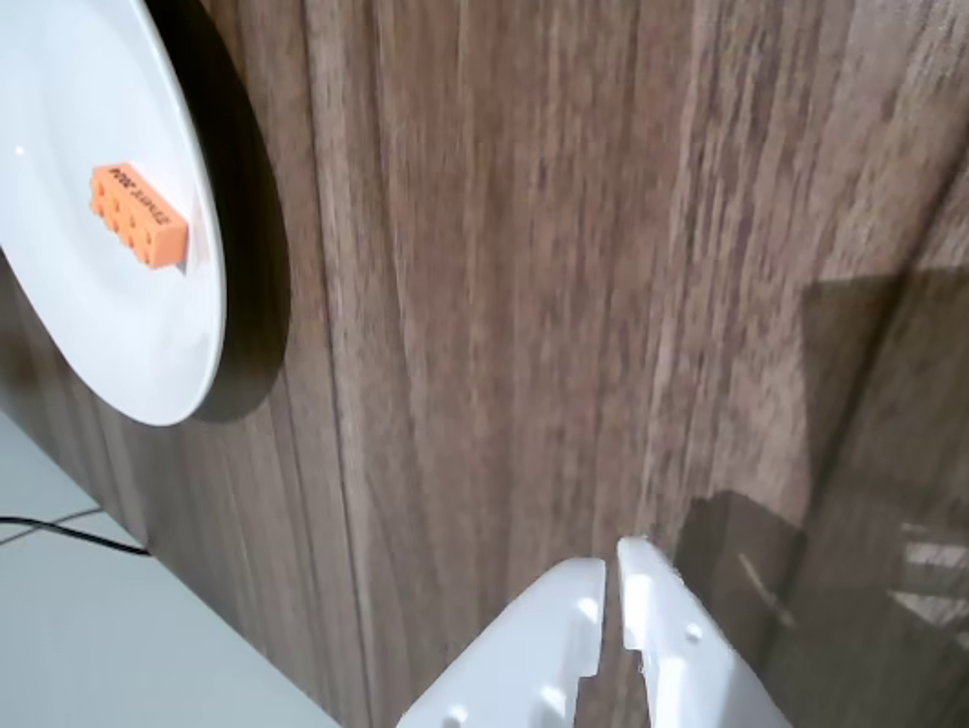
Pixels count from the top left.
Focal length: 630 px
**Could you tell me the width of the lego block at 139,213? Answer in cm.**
2 centimeters

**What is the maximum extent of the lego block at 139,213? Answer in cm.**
4 centimeters

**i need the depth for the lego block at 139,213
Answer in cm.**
21 centimeters

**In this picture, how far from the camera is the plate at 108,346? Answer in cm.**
27 centimeters

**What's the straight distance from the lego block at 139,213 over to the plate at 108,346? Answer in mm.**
94 millimeters

